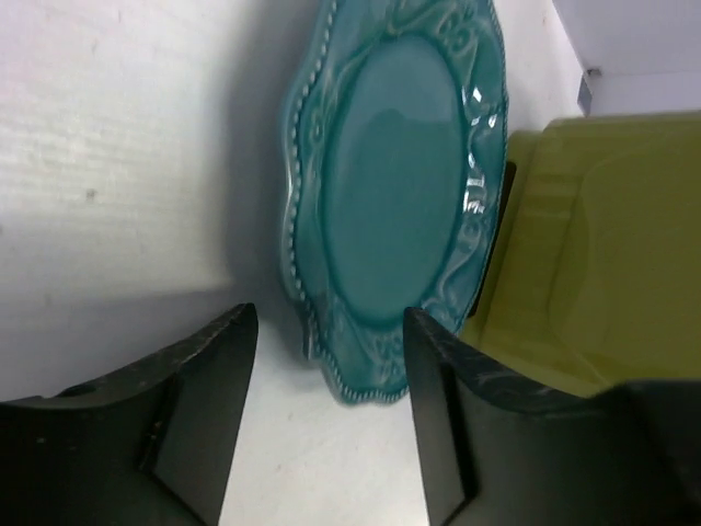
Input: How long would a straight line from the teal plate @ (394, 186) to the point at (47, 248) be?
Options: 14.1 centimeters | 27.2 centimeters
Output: 14.1 centimeters
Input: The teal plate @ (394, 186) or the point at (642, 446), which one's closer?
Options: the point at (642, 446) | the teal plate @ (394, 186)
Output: the point at (642, 446)
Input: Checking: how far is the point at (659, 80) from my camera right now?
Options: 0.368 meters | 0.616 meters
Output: 0.616 meters
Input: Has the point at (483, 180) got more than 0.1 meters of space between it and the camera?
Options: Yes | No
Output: Yes
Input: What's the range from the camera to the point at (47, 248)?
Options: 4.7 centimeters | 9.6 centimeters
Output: 9.6 centimeters
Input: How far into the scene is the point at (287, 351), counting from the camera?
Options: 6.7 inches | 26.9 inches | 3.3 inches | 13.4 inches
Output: 6.7 inches
